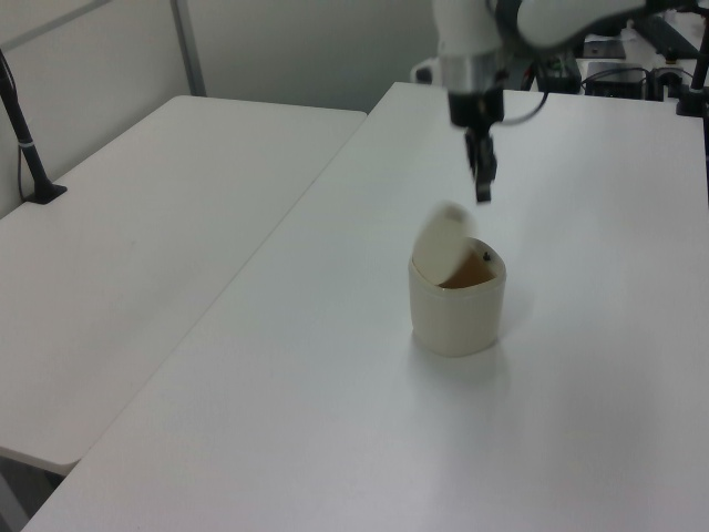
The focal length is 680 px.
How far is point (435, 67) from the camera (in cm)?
88.9
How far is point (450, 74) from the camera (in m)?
0.871
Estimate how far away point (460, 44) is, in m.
0.842
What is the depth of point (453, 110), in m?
0.906
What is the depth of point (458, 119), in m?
0.907
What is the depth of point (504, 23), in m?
0.752
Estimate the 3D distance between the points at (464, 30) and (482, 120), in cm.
12.0
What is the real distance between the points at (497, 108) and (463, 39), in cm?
10.7
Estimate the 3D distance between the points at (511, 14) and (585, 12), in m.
0.077
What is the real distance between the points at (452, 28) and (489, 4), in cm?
5.1
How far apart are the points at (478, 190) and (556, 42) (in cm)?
27.9
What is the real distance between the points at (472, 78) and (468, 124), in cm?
6.6
